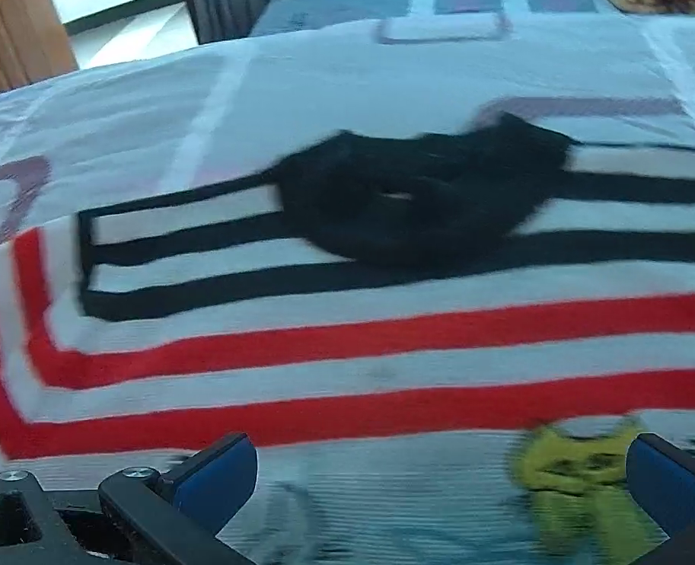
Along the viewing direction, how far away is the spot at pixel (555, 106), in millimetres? About 327 millimetres.
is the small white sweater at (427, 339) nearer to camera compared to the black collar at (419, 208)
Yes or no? Yes.
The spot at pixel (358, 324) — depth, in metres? About 0.239 metres.
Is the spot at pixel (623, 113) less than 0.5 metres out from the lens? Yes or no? Yes.
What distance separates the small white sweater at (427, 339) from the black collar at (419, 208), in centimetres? About 7.9 centimetres.
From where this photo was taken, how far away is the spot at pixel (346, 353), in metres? About 0.230 metres.
